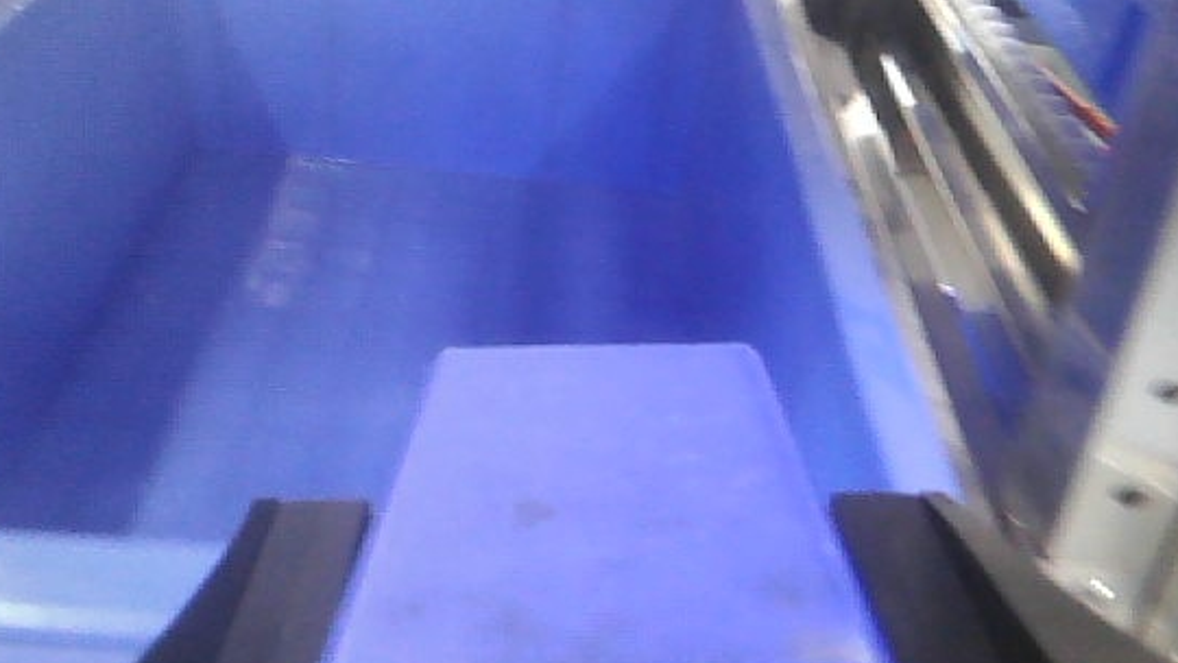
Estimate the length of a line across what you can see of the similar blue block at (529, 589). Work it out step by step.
True size: about 3.9 cm
Opposite edges: (350, 589), (856, 589)
Apparent size = 856 - 350 = 506 px
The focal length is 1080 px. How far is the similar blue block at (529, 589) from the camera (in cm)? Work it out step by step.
Distance from the camera = focal length * true size / apparent size = 1080 * 3.9 / 506 = 8.3 cm
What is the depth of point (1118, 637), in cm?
8.3
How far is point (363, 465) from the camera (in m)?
0.492
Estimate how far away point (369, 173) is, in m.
0.688
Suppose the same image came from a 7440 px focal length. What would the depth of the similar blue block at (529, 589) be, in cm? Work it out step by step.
Distance from the camera = focal length * true size / apparent size = 7440 * 3.9 / 506 = 57.3 cm
